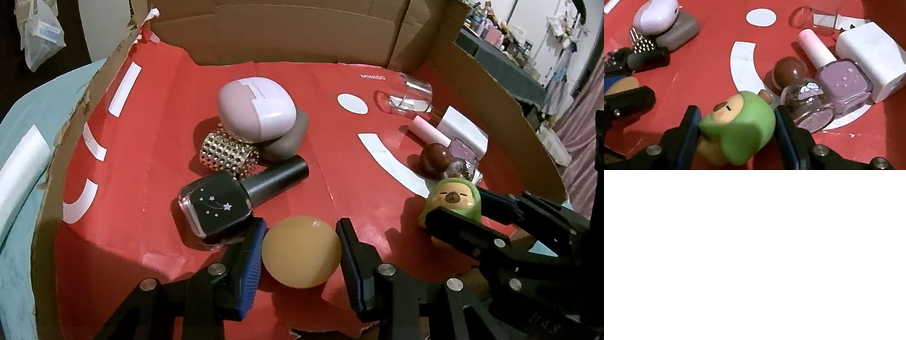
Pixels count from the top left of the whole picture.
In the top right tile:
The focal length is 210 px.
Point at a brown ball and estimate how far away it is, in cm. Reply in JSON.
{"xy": [786, 73], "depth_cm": 13.7}
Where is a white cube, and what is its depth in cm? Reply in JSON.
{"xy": [875, 60], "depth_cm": 12.4}
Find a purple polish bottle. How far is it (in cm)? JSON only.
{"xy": [838, 76], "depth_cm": 12.9}
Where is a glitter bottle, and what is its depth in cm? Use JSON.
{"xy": [807, 100], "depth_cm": 11.2}
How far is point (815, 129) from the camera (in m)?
0.118
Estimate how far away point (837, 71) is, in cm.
13.1
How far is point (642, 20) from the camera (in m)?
0.183
